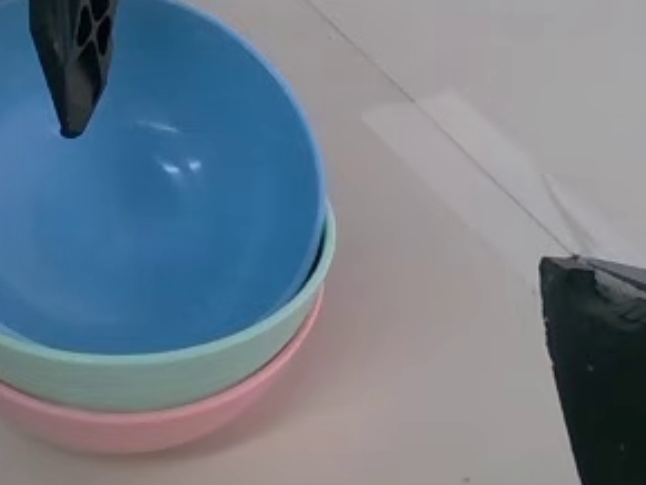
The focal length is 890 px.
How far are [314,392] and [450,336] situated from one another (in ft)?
0.206

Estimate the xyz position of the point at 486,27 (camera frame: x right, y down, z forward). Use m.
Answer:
(0.092, -0.124, 0.521)

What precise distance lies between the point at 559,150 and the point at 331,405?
0.653ft

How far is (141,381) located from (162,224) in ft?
0.269

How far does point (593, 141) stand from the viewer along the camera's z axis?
0.462m

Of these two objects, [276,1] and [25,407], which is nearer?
[25,407]

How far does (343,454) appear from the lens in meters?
0.313

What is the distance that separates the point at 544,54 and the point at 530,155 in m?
0.094

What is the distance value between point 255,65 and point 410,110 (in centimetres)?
17.9

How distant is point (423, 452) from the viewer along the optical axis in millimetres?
320

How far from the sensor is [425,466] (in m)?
0.317

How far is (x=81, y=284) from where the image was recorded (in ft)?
0.944

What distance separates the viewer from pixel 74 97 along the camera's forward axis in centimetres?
23.8

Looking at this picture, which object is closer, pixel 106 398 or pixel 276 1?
pixel 106 398

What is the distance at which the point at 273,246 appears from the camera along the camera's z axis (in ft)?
0.933

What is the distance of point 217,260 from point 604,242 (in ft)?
0.642

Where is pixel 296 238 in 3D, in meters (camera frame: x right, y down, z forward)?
(-0.009, -0.002, 0.277)

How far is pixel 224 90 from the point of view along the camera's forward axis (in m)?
0.294

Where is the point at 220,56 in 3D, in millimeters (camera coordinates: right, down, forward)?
(-34, -62, 289)

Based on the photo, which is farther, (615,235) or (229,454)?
(615,235)

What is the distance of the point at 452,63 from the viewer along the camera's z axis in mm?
489
